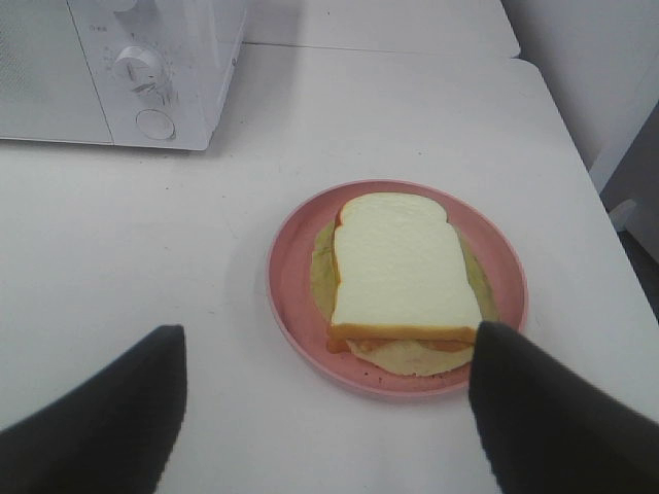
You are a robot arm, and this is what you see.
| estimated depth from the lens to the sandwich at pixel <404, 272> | 388 millimetres |
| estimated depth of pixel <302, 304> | 417 millimetres |
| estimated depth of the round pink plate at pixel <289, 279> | 433 millimetres |
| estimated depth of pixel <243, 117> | 589 millimetres |
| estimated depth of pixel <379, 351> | 373 millimetres |
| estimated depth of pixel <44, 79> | 467 millimetres |
